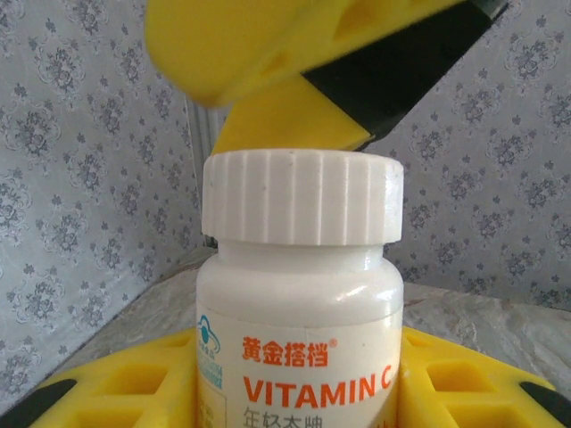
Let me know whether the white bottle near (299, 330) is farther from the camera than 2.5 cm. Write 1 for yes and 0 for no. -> 1
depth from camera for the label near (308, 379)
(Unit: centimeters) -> 5.6
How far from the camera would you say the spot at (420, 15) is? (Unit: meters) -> 0.059
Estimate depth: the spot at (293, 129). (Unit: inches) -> 5.2
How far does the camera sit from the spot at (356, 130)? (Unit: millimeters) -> 137
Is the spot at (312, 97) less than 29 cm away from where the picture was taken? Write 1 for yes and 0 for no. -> 1
